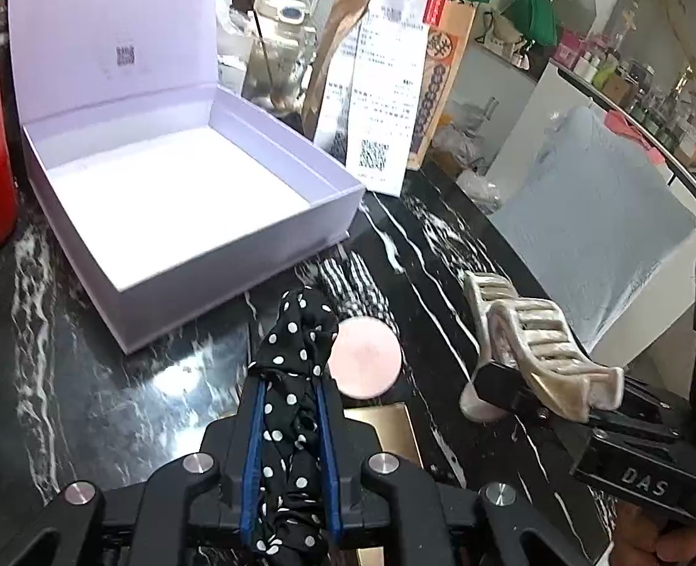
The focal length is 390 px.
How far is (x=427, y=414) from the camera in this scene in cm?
26.2

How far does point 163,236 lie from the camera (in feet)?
0.906

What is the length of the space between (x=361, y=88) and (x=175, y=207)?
0.236 metres

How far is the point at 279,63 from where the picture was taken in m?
0.486

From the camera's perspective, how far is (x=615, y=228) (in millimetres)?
772

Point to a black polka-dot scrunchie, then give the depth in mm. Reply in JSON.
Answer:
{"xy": [294, 429], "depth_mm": 104}

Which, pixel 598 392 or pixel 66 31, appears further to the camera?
pixel 66 31

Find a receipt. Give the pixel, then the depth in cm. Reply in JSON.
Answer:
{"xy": [383, 90], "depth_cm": 39.1}

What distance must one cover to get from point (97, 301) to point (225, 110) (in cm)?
27.1

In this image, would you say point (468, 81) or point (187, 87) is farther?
point (468, 81)

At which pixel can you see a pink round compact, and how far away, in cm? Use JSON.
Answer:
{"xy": [364, 360], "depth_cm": 23.7}

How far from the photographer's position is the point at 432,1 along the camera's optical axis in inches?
13.41

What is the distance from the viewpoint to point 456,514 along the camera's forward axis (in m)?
0.070

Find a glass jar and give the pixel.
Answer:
(281, 33)

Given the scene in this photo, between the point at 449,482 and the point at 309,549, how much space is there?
17.9 cm

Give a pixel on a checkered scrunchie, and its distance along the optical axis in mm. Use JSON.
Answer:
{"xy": [361, 285], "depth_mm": 325}

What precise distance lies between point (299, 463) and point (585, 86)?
1.911 m

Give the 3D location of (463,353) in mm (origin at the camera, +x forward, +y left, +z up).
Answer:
(317, -99, -59)

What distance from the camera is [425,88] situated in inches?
16.40

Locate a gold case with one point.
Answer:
(383, 436)

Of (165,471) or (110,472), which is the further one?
(110,472)

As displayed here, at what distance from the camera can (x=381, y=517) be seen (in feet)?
0.223

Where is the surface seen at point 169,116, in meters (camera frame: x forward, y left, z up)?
(0.353, 0.184, 0.181)
